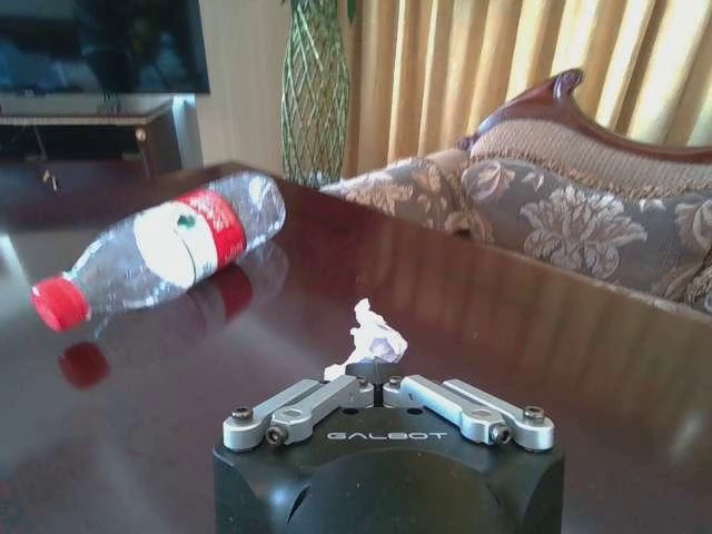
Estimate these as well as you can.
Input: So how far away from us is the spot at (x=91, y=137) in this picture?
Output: The spot at (x=91, y=137) lies at roughly 78.1 in from the camera.
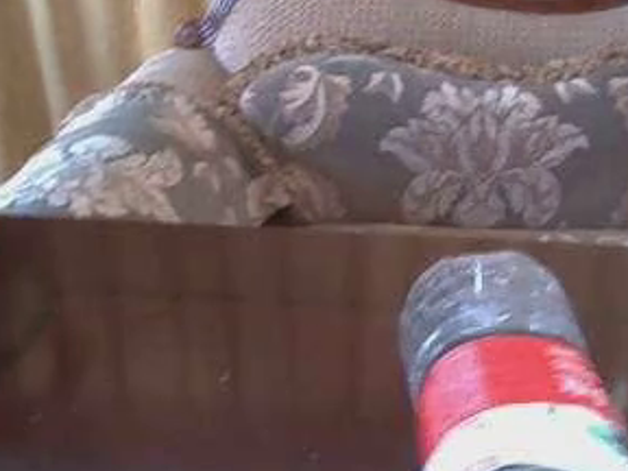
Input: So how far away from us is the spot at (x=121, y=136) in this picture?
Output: The spot at (x=121, y=136) lies at roughly 47.8 in from the camera.
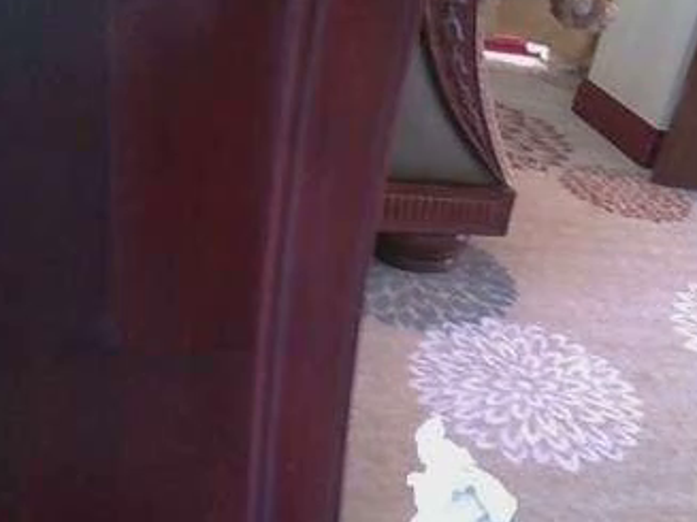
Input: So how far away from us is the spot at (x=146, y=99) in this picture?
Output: The spot at (x=146, y=99) lies at roughly 18.9 in from the camera.
